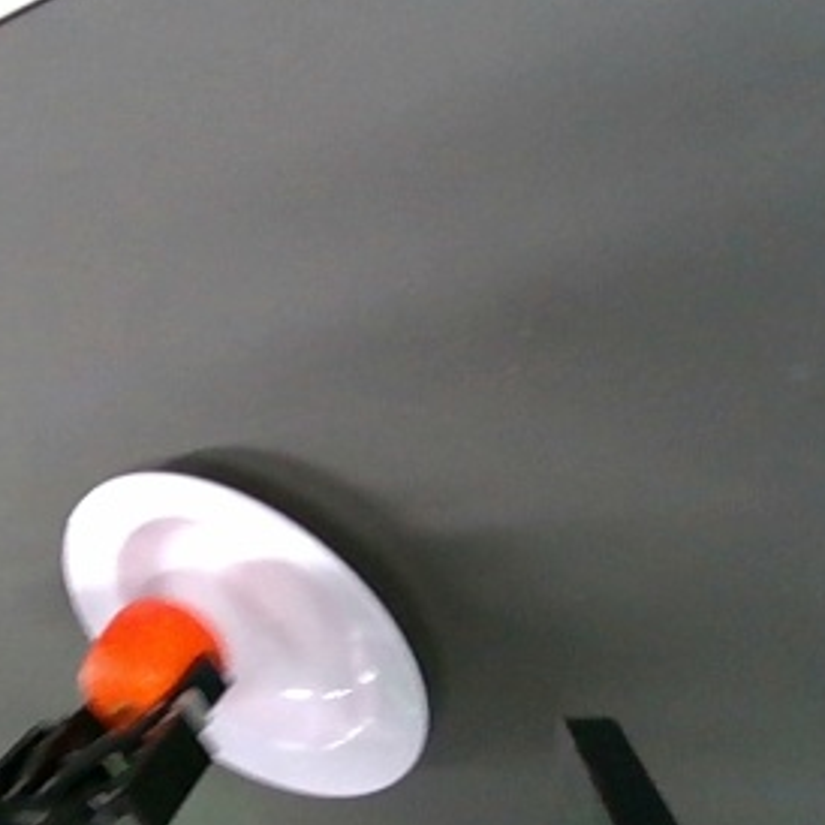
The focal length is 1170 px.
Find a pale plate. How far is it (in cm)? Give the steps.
Position in the image: (326, 706)
Endpoints: (102, 485), (399, 776)
Span in the image = √((399 - 102)² + (776 - 485)²) = 416 px
Actual span ≈ 21.5 cm
Depth = focal length · actual span / span in the image = 1170 · 21.5 / 416 = 60.5 cm
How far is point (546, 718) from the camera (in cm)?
56.6
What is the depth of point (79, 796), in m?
0.52
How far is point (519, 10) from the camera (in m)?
0.39
